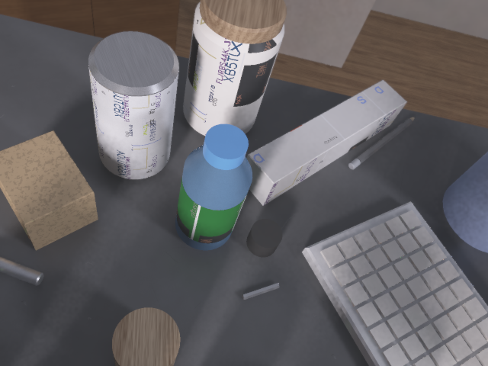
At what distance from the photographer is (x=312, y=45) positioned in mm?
1859

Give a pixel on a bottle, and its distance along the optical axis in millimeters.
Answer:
(213, 188), 326 millimeters

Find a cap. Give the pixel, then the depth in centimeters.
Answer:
(264, 238), 39.8 centimeters

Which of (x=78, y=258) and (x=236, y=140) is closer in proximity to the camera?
(x=236, y=140)

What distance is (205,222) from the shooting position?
1.177 ft

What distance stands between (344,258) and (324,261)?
0.018m

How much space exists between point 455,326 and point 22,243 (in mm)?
372

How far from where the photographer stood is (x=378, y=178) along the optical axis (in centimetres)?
48.5

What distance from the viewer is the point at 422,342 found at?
38.3 centimetres

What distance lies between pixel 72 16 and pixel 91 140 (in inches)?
45.24

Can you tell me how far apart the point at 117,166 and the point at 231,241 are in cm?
12.1

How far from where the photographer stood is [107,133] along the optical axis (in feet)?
1.225

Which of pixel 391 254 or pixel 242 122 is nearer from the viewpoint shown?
pixel 391 254

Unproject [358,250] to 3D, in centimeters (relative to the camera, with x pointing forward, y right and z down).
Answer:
(41.5, 10.3, 6.1)

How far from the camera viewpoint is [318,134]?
44.5 centimetres

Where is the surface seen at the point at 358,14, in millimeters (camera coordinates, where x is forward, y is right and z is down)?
(1715, 428, -630)

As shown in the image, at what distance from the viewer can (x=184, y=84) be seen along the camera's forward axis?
501 mm

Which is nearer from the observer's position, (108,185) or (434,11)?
(108,185)

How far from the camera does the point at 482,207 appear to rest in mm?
429
